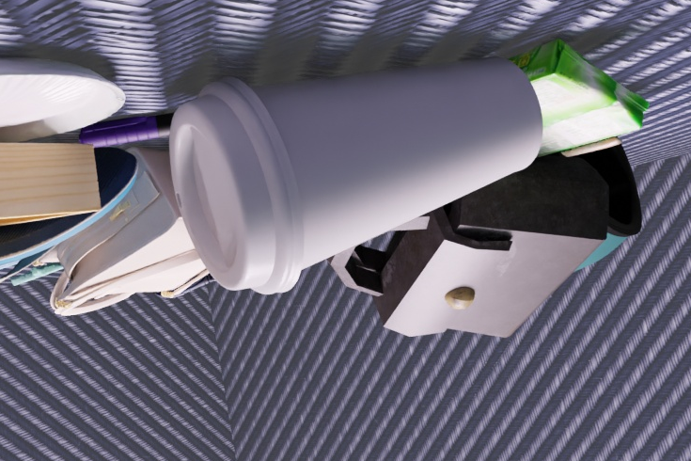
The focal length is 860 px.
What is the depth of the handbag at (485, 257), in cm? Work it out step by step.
Opposite edges: (349, 287), (597, 172)
Physical size ≈ 23.0 cm
Size in the image = √((597 - 349)² + (287 - 172)²) = 273 px
Distance from the camera = focal length × physical size / size in the image = 860 × 23.0 / 273 = 72.5 cm
